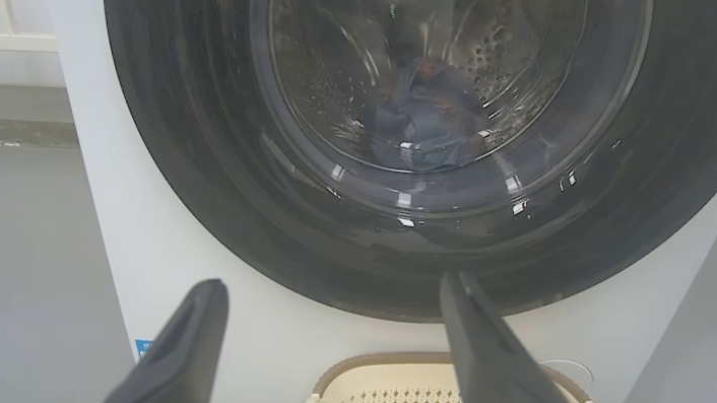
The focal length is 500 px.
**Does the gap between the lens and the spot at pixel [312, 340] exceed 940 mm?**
no

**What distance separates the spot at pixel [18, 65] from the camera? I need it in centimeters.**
103 cm, roughly.

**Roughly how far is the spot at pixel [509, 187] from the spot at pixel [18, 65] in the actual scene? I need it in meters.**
1.06 m or so.

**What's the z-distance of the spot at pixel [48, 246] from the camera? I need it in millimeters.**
I'd estimate 817 mm.

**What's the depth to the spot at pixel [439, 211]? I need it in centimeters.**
The camera is 48 cm from the spot at pixel [439, 211].

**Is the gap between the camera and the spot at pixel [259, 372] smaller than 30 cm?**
no

